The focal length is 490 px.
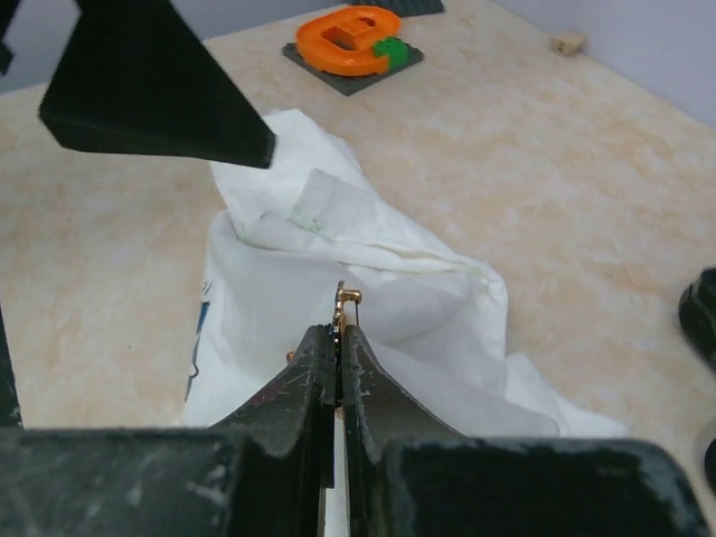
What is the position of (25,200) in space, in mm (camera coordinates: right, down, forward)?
(-313, -64, 447)

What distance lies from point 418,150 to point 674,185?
253 millimetres

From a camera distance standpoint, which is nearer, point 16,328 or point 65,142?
point 65,142

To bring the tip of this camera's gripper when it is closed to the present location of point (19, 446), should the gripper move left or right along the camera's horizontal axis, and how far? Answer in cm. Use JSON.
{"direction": "left", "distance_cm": 1.7}

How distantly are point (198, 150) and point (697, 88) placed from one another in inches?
23.41

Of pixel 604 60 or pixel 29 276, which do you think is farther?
pixel 604 60

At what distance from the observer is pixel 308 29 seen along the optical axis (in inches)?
23.66

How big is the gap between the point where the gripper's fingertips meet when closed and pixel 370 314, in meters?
0.177

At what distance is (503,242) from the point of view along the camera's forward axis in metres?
0.426

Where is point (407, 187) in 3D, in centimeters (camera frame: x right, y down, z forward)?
(4.8, -7.8, 46.8)

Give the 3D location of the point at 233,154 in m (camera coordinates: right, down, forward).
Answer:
(-0.041, -0.037, 0.159)

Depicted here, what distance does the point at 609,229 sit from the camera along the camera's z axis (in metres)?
0.437

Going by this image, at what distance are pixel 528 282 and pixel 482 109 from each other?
246mm

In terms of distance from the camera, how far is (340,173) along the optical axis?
425 mm

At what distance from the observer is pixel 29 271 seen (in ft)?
1.300

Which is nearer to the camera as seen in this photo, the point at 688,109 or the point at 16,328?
the point at 16,328

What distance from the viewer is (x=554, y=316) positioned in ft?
1.243

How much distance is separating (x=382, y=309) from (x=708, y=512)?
0.766 ft

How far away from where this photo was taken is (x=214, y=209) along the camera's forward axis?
0.444 meters

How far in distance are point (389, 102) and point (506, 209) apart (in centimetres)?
19.8

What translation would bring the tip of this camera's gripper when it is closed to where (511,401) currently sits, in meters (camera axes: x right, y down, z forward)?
(0.106, 0.065, 0.166)

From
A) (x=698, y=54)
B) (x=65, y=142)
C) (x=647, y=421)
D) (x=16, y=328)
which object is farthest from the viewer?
(x=698, y=54)

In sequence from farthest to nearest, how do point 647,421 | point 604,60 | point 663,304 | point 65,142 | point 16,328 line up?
point 604,60
point 663,304
point 16,328
point 647,421
point 65,142

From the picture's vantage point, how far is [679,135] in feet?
1.730

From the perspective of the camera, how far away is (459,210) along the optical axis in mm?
449

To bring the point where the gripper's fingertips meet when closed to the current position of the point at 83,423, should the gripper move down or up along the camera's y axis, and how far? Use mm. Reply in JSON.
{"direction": "down", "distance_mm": 82}

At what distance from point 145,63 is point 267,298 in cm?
20.7
